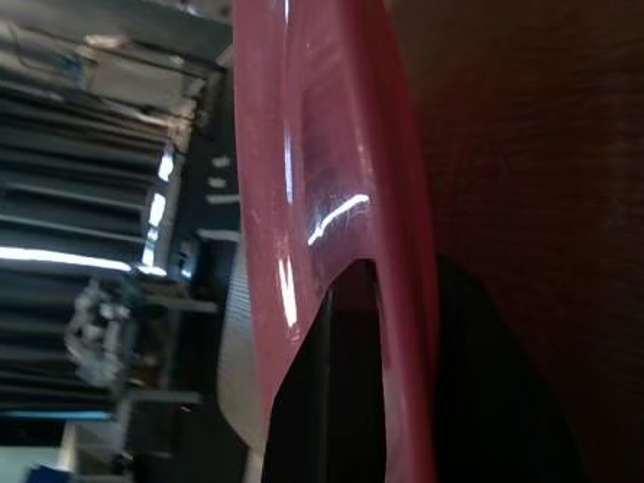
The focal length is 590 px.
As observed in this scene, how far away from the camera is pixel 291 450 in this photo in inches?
2.64

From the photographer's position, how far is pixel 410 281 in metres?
0.074

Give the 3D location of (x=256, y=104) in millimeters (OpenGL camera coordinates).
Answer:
(-24, 50, -212)

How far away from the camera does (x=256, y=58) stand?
0.201m

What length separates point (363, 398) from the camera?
6.9 centimetres

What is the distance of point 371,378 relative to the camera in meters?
0.071

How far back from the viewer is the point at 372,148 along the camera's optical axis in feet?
0.235

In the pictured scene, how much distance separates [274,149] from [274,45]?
1.48 inches

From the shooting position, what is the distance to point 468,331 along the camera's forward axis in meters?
0.073

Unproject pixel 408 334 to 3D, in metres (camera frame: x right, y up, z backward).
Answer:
(0.011, -0.011, -0.073)

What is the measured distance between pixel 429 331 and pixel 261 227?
6.01 inches

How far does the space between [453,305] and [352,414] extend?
1.9 cm

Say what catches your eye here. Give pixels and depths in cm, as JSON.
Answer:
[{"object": "pink plate", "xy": [300, 149], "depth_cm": 18.7}]

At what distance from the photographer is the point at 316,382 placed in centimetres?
7.0

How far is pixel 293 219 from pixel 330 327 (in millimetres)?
129
